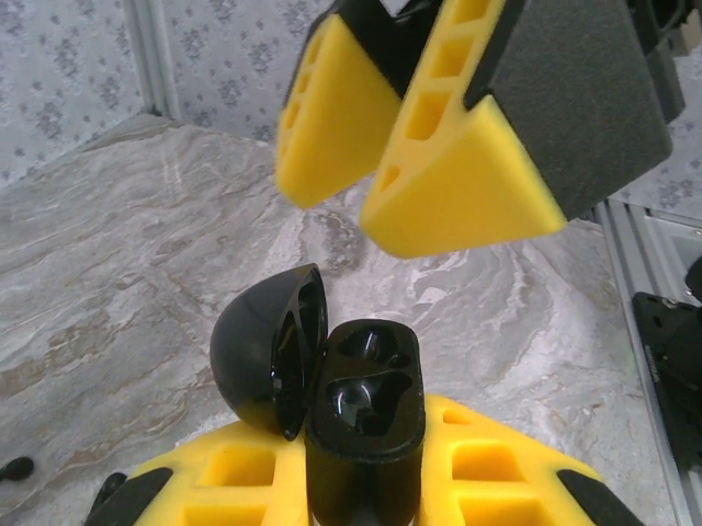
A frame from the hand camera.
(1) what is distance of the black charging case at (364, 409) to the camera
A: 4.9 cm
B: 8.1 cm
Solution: B
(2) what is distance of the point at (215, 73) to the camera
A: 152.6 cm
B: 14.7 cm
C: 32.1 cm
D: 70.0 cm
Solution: D
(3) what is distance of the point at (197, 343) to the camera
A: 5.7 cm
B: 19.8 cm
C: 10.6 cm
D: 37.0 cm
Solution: D
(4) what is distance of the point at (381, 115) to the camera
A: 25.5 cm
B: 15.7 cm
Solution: B
